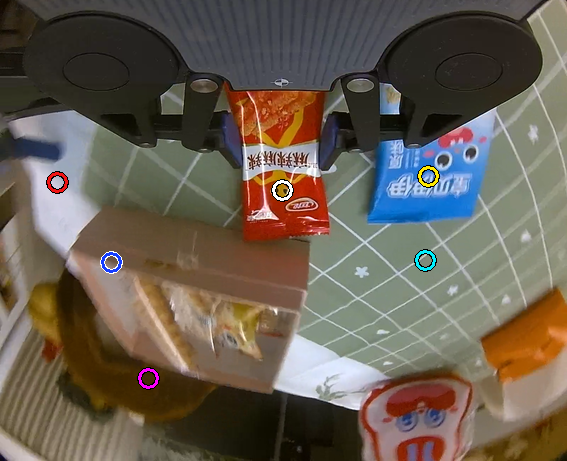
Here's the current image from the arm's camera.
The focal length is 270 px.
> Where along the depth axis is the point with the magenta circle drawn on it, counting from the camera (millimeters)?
536 mm
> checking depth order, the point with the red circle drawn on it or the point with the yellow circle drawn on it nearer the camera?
the point with the yellow circle drawn on it
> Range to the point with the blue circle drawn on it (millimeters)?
169 mm
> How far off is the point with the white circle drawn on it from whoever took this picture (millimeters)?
162 mm
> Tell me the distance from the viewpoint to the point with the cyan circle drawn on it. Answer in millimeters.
217 mm
